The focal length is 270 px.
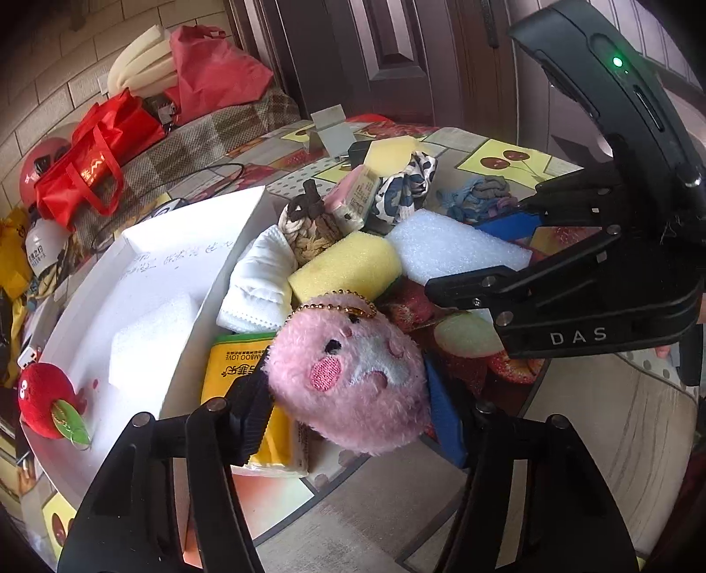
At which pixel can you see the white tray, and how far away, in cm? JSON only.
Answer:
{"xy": [146, 264], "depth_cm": 26.8}

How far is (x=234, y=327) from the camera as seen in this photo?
143 millimetres

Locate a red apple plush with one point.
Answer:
[44,399]

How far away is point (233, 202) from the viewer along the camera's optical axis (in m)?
0.249

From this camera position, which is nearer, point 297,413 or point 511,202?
point 297,413

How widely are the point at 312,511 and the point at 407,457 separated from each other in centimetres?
5.1

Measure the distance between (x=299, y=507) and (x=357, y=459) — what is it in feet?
0.120

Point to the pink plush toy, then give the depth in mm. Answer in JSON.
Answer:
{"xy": [353, 375], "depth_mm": 88}

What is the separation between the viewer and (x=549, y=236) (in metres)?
0.178

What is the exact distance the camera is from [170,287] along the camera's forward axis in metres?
0.222

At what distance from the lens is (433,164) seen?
17.9cm

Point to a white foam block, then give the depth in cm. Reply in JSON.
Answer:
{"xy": [147, 347], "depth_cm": 15.1}

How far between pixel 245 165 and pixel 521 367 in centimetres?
51.6

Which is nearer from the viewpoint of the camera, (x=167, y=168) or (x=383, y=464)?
(x=383, y=464)

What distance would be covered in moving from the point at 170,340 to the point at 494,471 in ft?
0.619

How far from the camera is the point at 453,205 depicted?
212 mm

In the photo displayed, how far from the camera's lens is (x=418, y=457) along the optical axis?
10.2 centimetres

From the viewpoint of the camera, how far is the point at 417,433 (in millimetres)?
87

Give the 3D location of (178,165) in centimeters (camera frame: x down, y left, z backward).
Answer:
(-32.4, 44.8, -55.6)

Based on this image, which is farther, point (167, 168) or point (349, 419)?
point (167, 168)

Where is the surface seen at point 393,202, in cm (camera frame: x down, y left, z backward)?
(-5.9, -3.1, -18.0)

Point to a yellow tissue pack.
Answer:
[233, 375]
